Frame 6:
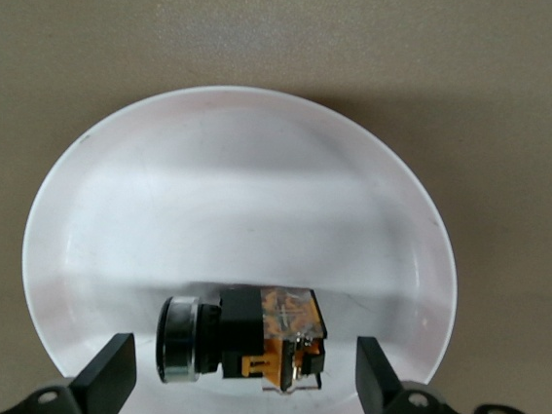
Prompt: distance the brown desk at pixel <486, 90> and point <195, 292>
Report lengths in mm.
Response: 153 mm

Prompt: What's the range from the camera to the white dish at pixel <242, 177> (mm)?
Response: 161 mm

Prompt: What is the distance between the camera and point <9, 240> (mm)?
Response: 182 mm

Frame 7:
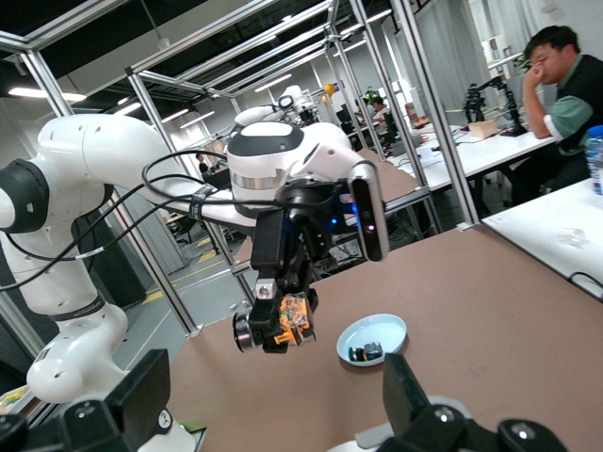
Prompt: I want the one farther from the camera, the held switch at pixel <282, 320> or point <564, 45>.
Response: Point <564, 45>

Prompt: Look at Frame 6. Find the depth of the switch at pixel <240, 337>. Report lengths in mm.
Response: 147 mm

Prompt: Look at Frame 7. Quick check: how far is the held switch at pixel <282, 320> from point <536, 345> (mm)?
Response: 585 mm

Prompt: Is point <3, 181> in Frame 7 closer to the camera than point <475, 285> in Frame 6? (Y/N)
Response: N

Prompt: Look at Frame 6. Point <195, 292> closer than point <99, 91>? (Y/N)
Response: N

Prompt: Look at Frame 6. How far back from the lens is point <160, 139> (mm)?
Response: 156 mm

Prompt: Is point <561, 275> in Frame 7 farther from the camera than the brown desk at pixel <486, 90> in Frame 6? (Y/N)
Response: Y

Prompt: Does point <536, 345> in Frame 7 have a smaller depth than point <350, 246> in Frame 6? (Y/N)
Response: N

